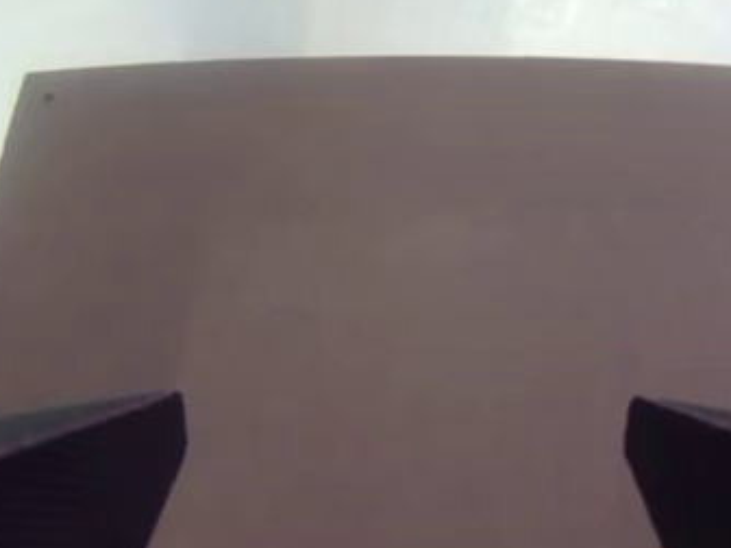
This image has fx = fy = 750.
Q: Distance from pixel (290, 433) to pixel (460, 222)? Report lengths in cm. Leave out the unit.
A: 15.2
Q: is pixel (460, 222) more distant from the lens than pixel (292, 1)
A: no
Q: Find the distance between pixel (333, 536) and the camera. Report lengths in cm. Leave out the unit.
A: 32.0
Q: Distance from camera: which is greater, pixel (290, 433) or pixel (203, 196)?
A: pixel (203, 196)
